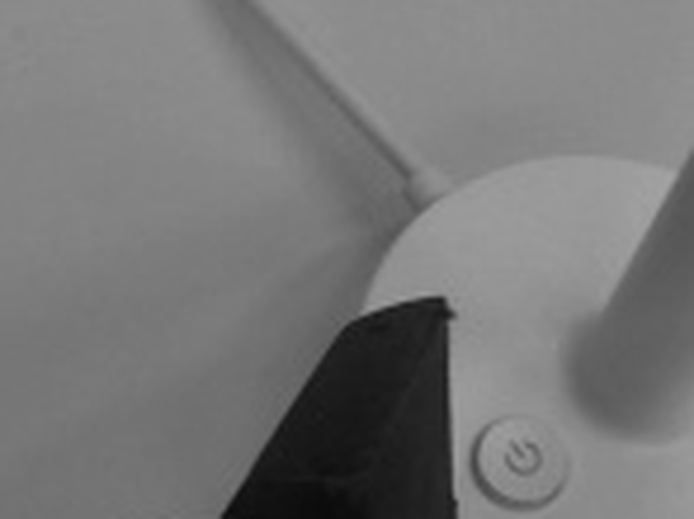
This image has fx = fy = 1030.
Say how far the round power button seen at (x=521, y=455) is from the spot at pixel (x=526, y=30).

The distance of the round power button seen at (x=521, y=455) from the spot at pixel (x=526, y=30) is about 131 mm.

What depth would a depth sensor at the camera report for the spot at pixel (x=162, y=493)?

The z-distance from the camera to the spot at pixel (x=162, y=493) is 195 mm.

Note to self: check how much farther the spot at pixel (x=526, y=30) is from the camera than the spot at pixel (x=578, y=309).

The depth offset of the spot at pixel (x=526, y=30) relative to the spot at pixel (x=578, y=309) is 76 mm.

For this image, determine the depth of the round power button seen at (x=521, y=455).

Looking through the camera, the round power button seen at (x=521, y=455) is about 167 mm away.

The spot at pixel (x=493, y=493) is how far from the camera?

The spot at pixel (x=493, y=493) has a depth from the camera of 164 mm.

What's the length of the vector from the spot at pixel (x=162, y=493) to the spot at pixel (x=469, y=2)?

Between the spot at pixel (x=162, y=493) and the spot at pixel (x=469, y=2), the distance is 142 mm.

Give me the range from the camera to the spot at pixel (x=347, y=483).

The spot at pixel (x=347, y=483) appears at a camera distance of 73 mm.

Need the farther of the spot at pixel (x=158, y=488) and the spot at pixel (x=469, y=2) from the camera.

Between the spot at pixel (x=158, y=488) and the spot at pixel (x=469, y=2), the object deeper in the scene is the spot at pixel (x=469, y=2).

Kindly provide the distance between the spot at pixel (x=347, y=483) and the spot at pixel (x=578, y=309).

Between the spot at pixel (x=347, y=483) and the spot at pixel (x=578, y=309), the distance is 118 mm.

